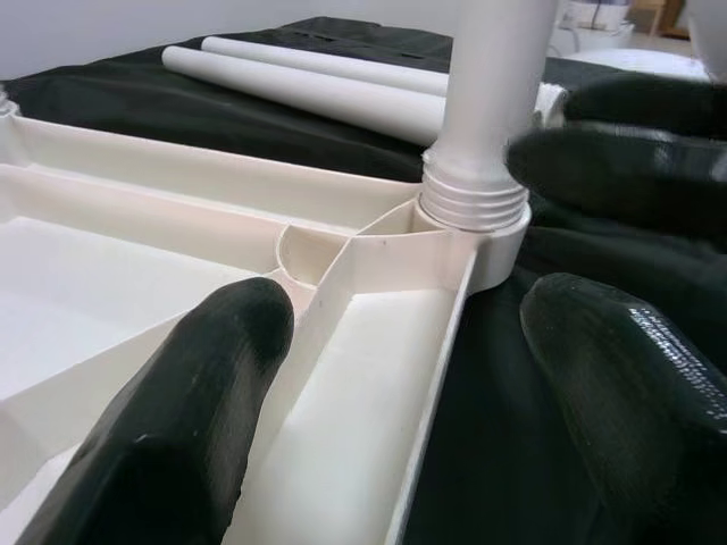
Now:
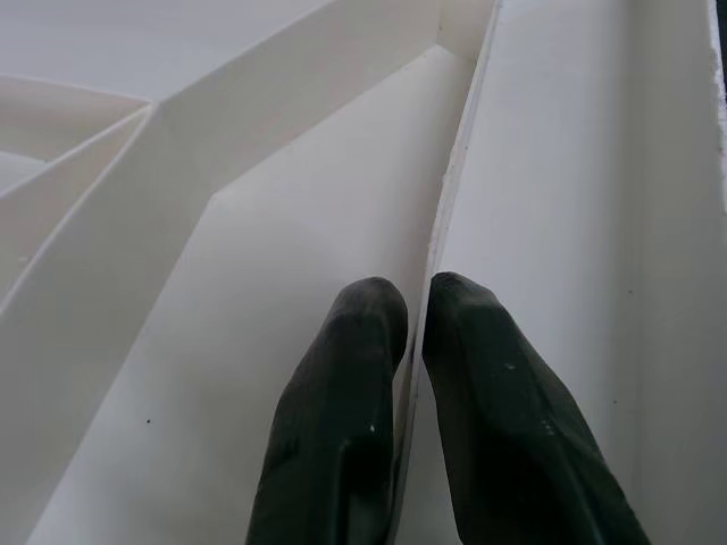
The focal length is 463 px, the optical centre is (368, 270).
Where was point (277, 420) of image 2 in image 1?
on the gripper
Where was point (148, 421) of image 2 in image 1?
out of view
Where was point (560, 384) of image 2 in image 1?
on the gripper
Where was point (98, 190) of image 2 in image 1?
out of view
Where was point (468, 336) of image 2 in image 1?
on the gripper
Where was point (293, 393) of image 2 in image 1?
on the gripper
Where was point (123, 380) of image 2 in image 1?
out of view
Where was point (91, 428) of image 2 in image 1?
out of view
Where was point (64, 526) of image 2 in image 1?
out of view
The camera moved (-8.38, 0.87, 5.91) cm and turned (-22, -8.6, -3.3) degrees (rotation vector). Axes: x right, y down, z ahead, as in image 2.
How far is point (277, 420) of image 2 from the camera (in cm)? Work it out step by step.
Match in image 1: it moves with the camera, so can't triangulate
Depth by eye ≈ 6.8 cm
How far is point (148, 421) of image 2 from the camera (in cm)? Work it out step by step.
Match in image 1: out of view, so can't triangulate
Depth by eye ≈ 11.5 cm
